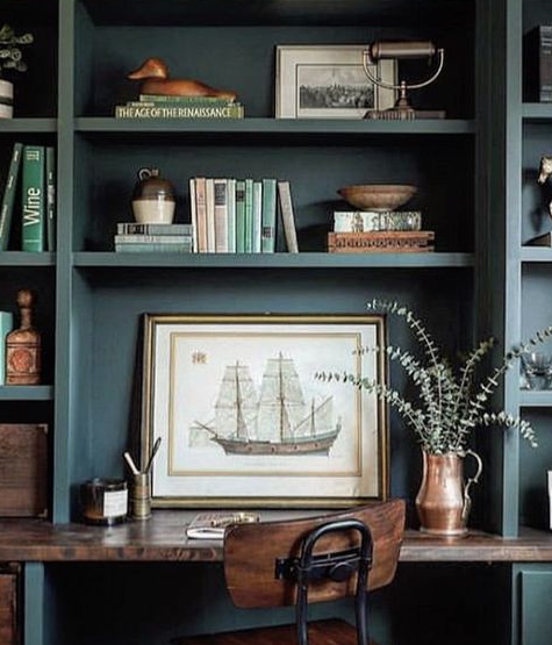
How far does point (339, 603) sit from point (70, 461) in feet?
3.25

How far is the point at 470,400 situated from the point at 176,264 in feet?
3.01

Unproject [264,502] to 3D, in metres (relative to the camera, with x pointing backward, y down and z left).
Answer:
(-3.34, 0.55, 0.04)

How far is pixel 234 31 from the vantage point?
3406mm

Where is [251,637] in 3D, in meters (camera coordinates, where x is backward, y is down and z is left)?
(-2.85, 0.81, 0.06)

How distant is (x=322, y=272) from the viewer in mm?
3390

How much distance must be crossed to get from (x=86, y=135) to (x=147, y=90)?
0.22m

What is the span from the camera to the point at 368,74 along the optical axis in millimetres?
3298

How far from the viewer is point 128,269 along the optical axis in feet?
11.1

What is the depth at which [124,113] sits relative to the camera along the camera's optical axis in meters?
3.15

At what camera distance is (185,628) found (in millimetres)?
3433

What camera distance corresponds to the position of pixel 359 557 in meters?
2.56

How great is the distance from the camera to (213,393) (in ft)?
11.1

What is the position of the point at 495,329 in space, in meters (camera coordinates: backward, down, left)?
(-3.04, 0.02, -0.61)

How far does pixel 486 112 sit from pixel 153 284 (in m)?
1.14

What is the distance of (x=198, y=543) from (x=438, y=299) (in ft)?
3.65

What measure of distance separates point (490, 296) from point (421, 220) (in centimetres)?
35

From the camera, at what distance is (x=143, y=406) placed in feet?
11.1
